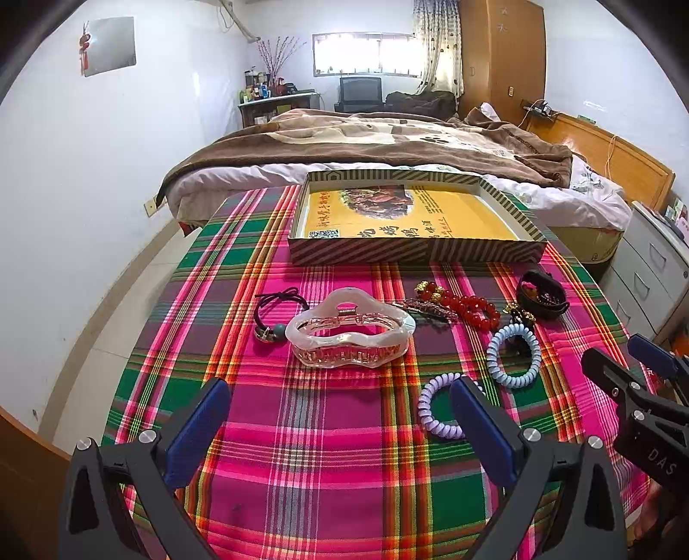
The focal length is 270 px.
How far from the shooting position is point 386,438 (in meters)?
0.157

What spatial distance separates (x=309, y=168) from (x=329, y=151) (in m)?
0.151

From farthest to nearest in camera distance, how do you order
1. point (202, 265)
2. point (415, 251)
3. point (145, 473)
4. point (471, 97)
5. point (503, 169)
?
point (471, 97) → point (503, 169) → point (202, 265) → point (415, 251) → point (145, 473)

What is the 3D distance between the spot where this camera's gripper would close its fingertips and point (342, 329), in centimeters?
7.0

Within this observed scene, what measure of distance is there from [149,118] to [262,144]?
997mm

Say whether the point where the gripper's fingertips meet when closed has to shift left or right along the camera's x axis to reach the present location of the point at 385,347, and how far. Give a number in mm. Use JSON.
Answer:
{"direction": "right", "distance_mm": 30}

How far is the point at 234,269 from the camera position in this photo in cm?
29.1

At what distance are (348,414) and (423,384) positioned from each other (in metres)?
0.060

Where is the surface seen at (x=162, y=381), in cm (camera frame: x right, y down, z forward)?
(-15.7, 7.0, 18.6)

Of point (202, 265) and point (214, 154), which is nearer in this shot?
point (202, 265)

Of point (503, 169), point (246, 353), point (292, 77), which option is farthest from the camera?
point (292, 77)

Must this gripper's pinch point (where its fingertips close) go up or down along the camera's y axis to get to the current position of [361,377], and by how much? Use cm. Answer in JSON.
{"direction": "down", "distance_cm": 2.2}

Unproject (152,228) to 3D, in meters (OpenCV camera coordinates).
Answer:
(-1.115, -0.431, 1.224)

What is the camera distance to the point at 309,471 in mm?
143

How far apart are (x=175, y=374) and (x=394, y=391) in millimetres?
184

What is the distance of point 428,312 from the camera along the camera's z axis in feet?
0.745

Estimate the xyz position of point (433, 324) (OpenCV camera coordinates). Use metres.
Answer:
(0.082, 0.020, 0.224)

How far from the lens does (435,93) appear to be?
1897 mm

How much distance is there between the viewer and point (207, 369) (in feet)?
0.646

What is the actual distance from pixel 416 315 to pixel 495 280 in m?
0.116

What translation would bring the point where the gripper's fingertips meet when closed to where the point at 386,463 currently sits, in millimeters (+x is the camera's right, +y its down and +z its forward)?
(29, 68, 14)

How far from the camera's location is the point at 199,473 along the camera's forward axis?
0.135 m

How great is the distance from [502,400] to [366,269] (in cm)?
18.6

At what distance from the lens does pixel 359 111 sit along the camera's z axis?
217.7cm

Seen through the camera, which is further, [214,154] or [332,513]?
[214,154]

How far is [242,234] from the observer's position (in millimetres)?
346

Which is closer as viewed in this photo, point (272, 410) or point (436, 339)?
point (272, 410)
